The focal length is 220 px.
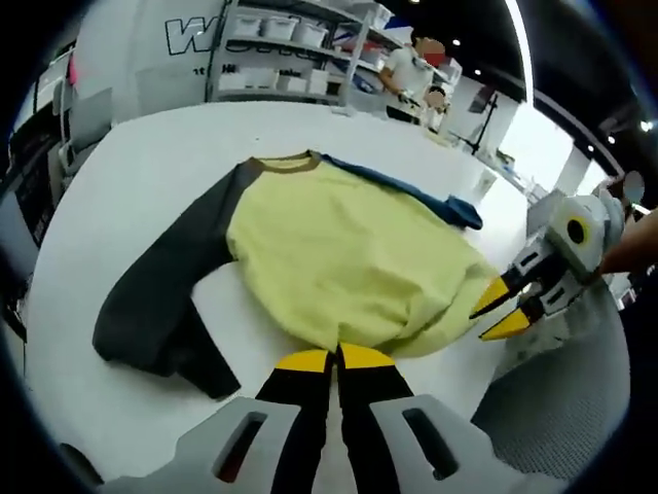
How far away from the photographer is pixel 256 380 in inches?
4.99

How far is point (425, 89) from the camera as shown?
131.7 centimetres

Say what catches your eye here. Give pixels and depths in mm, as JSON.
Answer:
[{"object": "collar", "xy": [286, 162], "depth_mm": 364}, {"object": "white worktop", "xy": [154, 175], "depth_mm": 258}, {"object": "yellow shirt", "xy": [350, 257], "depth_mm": 232}, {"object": "blue strip", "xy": [411, 190], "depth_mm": 370}, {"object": "spread dark sleeve", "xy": [170, 288], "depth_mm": 144}]

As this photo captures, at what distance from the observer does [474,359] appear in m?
0.17

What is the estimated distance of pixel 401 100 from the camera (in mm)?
1336

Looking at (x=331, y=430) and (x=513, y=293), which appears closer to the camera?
(x=331, y=430)

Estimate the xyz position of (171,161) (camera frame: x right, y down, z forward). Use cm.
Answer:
(-30.0, -15.7, 29.9)

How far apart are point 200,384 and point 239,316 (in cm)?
6.6

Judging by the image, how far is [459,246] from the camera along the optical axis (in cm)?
31.8

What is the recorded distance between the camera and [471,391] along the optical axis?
0.15 metres

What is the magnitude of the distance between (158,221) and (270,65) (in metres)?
2.78

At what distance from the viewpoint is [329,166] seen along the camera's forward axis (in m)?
0.39

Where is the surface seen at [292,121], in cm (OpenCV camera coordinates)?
(-13.1, -39.8, 61.3)

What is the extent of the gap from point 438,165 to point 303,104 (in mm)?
746

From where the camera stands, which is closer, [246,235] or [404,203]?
[246,235]

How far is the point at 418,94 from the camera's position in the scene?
1.34 meters

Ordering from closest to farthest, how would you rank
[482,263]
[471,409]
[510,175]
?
[471,409] < [482,263] < [510,175]

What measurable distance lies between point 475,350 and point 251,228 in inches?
11.19
